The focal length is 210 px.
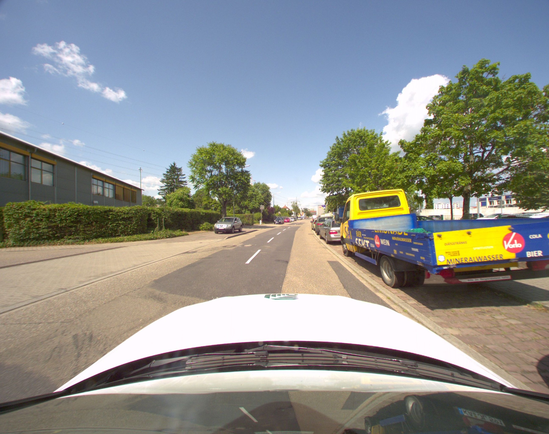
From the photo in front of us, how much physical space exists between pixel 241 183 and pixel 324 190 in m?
11.4

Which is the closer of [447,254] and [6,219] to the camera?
[447,254]

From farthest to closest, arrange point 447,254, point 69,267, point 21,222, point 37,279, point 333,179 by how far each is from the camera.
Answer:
1. point 333,179
2. point 21,222
3. point 69,267
4. point 37,279
5. point 447,254

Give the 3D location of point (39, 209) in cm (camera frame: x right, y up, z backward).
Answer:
(-1361, 38, -1172)

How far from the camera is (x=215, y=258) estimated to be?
26.6 feet

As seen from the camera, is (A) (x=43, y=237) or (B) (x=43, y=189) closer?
(A) (x=43, y=237)

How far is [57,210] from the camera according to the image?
12.0m

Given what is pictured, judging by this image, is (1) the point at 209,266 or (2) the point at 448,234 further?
(1) the point at 209,266

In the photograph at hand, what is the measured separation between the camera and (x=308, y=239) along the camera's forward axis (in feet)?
49.2

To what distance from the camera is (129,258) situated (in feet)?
27.5

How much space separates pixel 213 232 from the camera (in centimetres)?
2108

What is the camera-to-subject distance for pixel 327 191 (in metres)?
27.5

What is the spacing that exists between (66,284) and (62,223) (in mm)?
10256

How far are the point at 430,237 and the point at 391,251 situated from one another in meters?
1.13

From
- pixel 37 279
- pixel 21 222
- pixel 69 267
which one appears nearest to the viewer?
pixel 37 279

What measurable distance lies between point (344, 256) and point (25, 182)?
23.4 metres

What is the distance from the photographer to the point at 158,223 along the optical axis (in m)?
17.0

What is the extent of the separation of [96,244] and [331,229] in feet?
46.0

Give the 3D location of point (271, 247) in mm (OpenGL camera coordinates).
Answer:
(-344, -1641, -10743)

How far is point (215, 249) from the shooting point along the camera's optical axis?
10.6 metres

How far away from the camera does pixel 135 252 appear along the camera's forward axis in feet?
31.5

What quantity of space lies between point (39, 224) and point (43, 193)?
8455mm

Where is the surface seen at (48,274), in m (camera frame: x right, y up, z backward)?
(-6.67, -1.68, -5.95)
